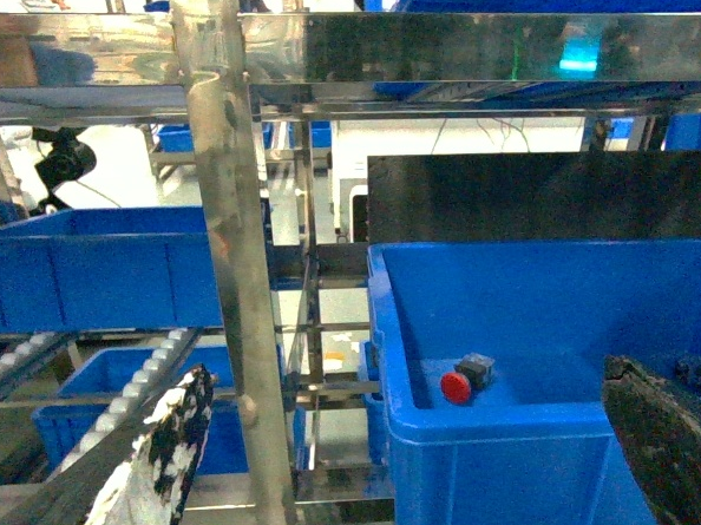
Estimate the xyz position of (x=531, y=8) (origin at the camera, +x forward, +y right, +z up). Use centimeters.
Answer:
(29.0, 11.2, 15.7)

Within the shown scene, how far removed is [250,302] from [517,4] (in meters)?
0.251

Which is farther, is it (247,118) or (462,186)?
(462,186)

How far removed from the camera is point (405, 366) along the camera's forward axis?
329mm

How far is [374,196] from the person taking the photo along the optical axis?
586 millimetres

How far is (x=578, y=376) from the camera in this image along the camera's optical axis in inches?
23.20

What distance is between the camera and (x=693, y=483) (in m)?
0.075

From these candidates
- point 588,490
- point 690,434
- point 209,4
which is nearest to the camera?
point 690,434

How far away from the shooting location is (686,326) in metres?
0.619

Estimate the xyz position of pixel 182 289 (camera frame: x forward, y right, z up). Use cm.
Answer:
(78.1, -27.2, -4.3)

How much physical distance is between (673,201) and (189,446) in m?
0.675

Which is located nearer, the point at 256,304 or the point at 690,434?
the point at 690,434

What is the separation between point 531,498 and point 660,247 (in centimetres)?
42.7

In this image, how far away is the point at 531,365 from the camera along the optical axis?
615mm

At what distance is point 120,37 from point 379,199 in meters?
0.372

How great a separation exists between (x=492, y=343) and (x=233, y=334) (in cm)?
40.5

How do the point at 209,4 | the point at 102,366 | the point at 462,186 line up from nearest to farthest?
1. the point at 209,4
2. the point at 462,186
3. the point at 102,366

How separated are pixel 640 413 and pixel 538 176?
1.763 ft

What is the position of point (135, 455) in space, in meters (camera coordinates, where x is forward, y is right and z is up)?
(0.072, -0.032, -0.029)

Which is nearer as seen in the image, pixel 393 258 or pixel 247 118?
pixel 247 118

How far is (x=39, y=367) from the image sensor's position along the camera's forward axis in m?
0.773

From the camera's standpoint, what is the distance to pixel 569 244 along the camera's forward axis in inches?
22.96

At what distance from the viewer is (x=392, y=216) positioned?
592 millimetres
